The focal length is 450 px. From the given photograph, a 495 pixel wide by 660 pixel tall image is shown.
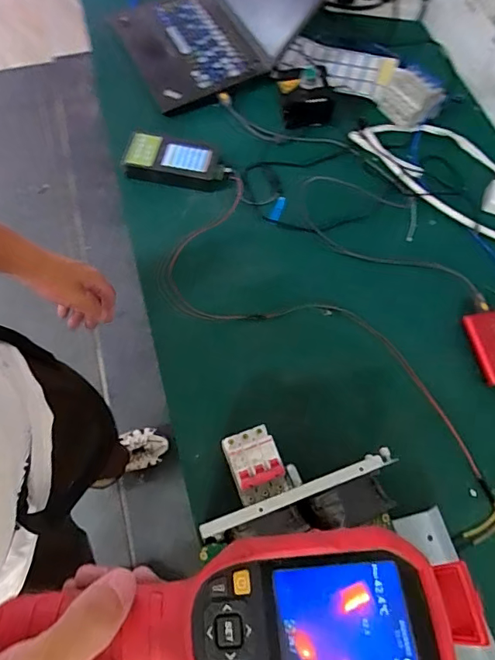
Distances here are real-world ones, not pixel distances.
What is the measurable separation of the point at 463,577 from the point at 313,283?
46.7 cm

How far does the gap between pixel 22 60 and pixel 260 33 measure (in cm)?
162.0

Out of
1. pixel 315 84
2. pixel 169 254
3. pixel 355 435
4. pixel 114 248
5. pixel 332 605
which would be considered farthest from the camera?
pixel 114 248

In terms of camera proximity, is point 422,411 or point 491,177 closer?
point 422,411

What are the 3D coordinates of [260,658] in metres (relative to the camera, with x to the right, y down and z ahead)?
(0.005, 0.150, 0.220)

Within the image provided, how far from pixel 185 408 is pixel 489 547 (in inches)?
15.40

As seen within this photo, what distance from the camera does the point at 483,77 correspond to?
78.6cm

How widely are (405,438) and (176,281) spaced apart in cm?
37.6

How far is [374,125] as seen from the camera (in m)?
0.794

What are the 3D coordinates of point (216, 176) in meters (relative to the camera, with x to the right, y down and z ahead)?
(-0.054, -0.259, 0.734)

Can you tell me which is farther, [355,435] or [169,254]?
[169,254]

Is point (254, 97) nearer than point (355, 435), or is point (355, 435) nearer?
point (355, 435)

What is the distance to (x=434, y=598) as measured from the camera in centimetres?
21.8

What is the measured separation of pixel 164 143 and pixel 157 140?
12mm

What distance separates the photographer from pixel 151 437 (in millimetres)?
1331

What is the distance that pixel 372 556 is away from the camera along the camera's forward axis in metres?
0.230

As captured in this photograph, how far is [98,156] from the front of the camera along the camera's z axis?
5.338 ft

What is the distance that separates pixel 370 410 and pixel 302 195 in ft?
1.148

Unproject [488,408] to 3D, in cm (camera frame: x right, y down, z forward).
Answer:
(31.1, 9.9, 61.7)

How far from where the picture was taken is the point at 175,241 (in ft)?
2.237

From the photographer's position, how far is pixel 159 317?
0.639 meters

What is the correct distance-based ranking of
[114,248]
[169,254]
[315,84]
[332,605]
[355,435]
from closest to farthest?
[332,605], [355,435], [169,254], [315,84], [114,248]

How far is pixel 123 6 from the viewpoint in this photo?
0.868 m
